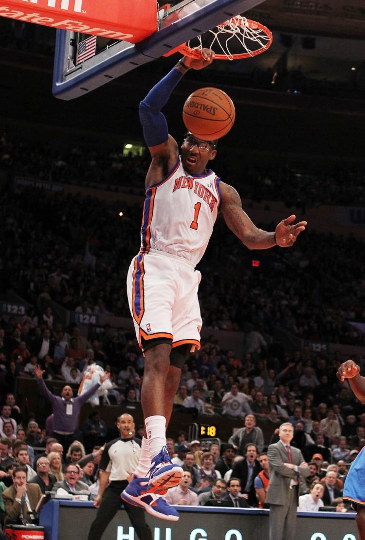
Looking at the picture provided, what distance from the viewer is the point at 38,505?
895 cm

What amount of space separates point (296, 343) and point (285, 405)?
230 inches

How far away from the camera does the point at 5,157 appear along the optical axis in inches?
1009

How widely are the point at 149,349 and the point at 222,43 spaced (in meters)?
7.60

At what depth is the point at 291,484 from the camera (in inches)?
398

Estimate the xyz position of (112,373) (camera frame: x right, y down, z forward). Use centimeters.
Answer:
(-145, 216, 1711)

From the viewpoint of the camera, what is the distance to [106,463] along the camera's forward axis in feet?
30.1

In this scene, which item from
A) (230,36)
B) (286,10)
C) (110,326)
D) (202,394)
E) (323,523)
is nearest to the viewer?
(230,36)

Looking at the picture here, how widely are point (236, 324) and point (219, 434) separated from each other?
7.77 m

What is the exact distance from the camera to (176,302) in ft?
16.1

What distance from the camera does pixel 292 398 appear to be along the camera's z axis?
62.6 ft

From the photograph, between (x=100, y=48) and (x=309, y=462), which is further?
(x=309, y=462)

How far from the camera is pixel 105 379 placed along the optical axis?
43.7 ft

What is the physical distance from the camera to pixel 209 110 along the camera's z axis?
495 cm

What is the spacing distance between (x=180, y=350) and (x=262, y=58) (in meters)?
26.8

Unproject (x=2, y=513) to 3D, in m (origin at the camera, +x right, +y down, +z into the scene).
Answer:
(-2.04, 2.76, 9.30)

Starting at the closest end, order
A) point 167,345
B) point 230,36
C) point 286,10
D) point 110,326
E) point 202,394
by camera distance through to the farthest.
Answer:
1. point 167,345
2. point 230,36
3. point 202,394
4. point 110,326
5. point 286,10

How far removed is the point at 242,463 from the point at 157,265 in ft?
25.6

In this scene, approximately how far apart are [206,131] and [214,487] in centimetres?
735

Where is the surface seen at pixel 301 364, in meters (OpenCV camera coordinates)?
(3.16, 2.51, 21.80)

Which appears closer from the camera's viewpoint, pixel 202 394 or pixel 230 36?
pixel 230 36

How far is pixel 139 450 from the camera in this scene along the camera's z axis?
9.16m

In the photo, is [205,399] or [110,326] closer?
[205,399]
